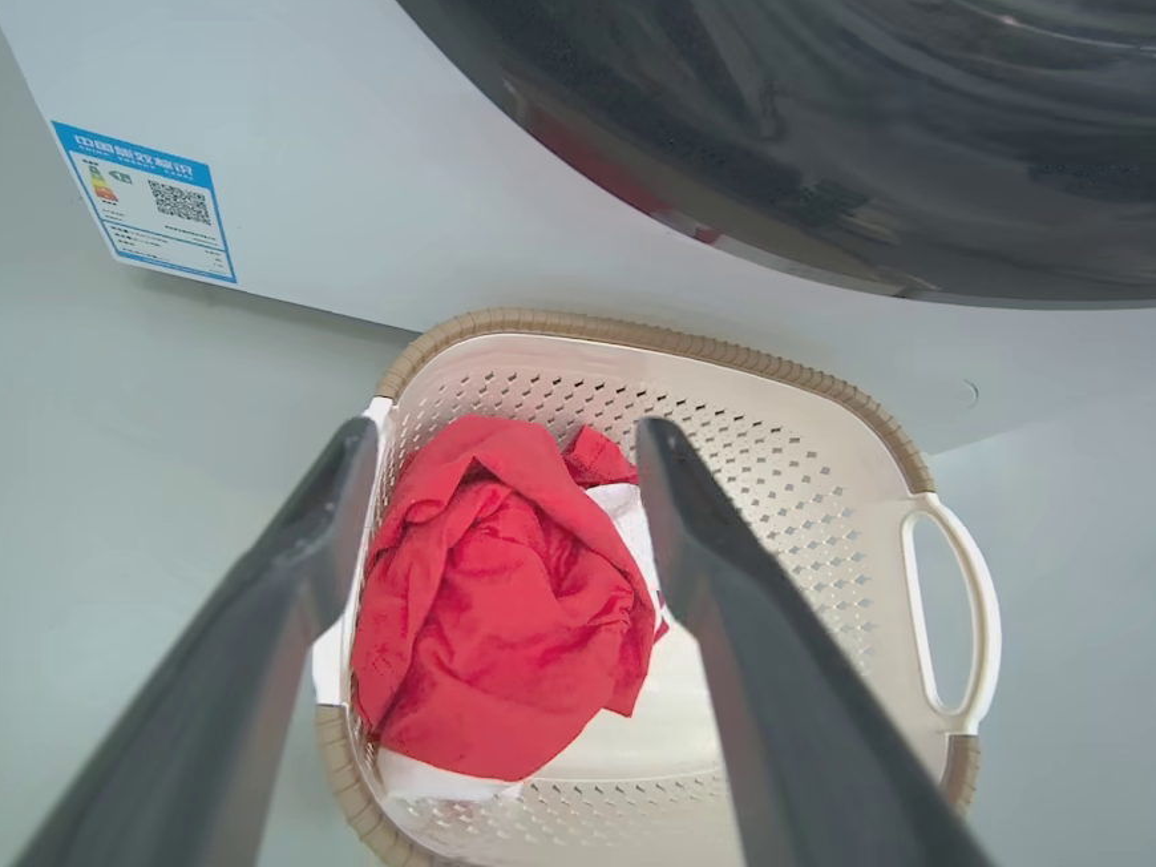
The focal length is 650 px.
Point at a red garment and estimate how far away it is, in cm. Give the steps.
Location: (502, 600)
Endpoints: (505, 795), (515, 419)
Apparent size = √((515 − 505)² + (795 − 419)²) = 376 px
True size ≈ 17.2 cm
Depth = focal length × true size / apparent size = 650 × 17.2 / 376 = 29.7 cm
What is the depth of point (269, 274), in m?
0.381
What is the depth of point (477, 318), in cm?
30.3
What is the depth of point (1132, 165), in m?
0.199
